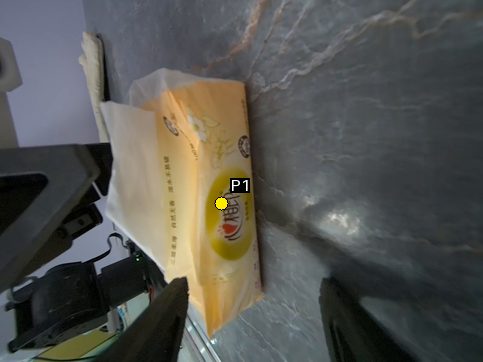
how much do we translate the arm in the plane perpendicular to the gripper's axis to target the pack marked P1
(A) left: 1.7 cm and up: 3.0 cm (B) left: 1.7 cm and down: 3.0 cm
(A) left: 1.7 cm and up: 3.0 cm
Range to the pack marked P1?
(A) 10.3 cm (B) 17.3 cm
(A) 10.3 cm
